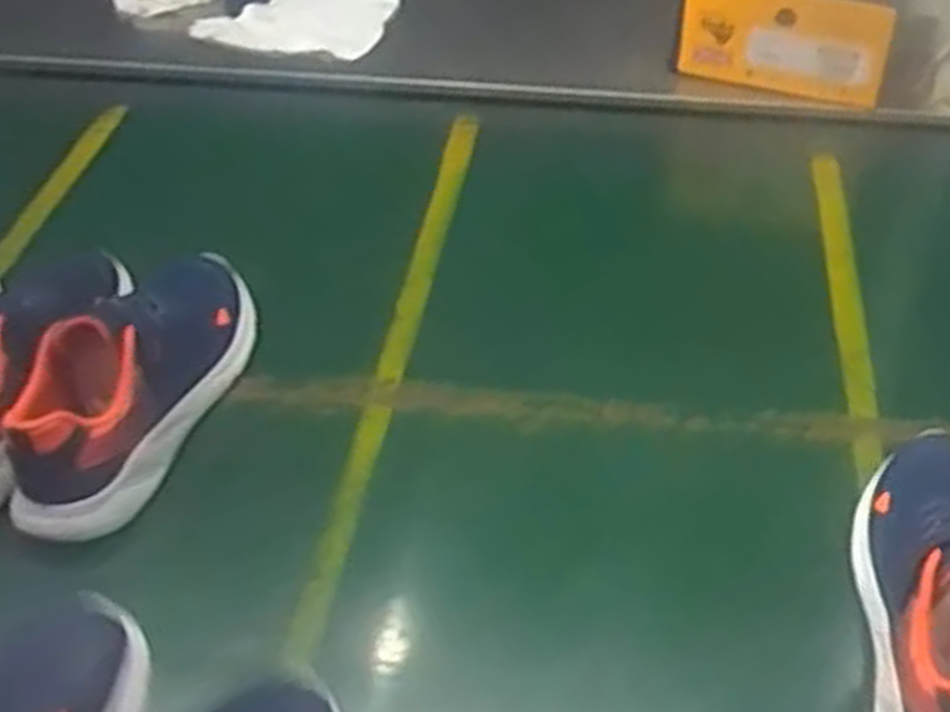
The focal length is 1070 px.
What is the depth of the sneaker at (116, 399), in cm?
73.8
